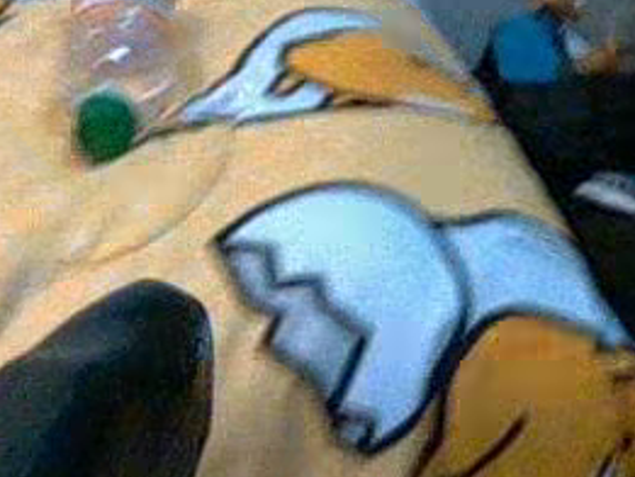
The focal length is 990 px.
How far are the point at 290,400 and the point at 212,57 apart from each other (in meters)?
0.234

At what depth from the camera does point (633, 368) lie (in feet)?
1.433

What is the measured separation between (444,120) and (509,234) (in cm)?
9.9

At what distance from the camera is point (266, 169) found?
45.2 centimetres

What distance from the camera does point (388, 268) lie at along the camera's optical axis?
1.335 ft

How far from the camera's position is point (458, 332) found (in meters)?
0.400

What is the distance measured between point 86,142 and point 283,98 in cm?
10.1

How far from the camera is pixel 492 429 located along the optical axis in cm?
40.2

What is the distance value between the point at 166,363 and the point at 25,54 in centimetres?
50.5

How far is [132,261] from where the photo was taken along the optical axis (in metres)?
0.407

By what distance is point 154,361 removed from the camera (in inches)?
3.47

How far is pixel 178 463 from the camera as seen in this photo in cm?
9.5

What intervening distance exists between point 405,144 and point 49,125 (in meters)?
0.168

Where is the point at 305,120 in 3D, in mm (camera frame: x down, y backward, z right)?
(-57, -487, -5)

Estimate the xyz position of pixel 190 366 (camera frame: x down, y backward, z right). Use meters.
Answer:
(0.012, -0.098, -0.012)

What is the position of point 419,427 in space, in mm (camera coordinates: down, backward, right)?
(74, -389, 41)

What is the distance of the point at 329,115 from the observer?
0.492 meters
